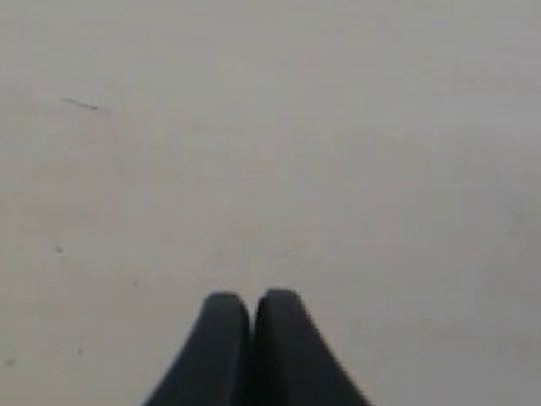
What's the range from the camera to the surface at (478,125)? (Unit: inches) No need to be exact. 19 inches.
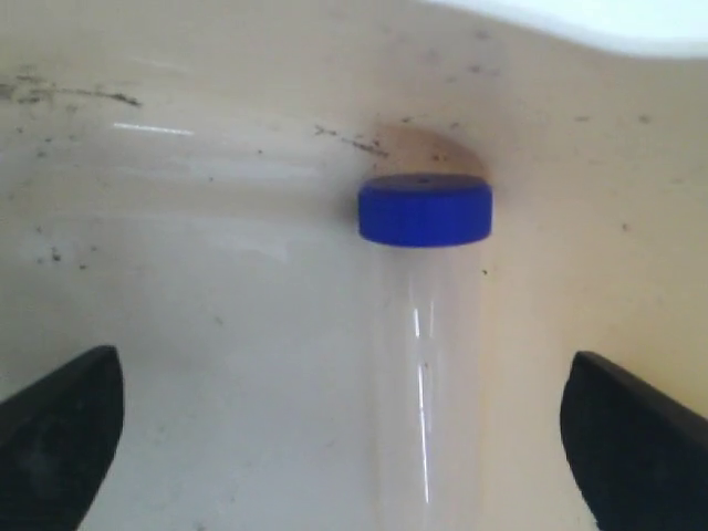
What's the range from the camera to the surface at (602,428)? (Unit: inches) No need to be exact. 4 inches.
